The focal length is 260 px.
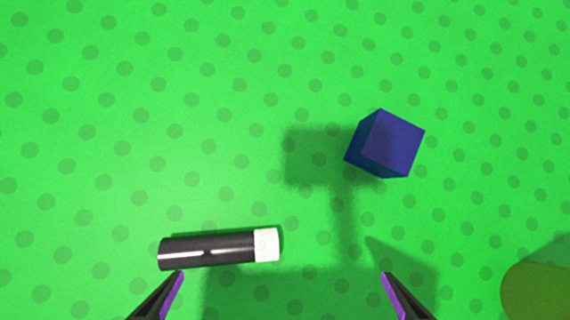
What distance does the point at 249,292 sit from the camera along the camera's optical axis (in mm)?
157

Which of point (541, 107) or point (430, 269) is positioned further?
point (541, 107)

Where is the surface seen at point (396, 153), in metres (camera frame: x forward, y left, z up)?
(0.146, -0.063, 0.004)

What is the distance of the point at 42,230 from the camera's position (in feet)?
0.485

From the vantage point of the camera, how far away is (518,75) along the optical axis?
0.197 m

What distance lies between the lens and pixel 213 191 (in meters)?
0.161

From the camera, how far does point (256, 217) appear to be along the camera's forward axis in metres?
0.163

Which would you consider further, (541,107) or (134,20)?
(541,107)

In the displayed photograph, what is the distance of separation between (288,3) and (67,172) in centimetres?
17.8

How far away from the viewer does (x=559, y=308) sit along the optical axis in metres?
0.140

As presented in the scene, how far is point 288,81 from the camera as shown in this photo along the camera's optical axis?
0.573ft

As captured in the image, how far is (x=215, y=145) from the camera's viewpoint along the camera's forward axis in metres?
0.164

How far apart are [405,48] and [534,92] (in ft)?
0.352

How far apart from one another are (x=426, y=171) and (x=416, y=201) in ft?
0.074

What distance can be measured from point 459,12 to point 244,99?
0.177 meters

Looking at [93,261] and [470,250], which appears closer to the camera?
[93,261]

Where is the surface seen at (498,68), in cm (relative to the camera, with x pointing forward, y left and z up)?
(19.5, -16.1, 6.9)
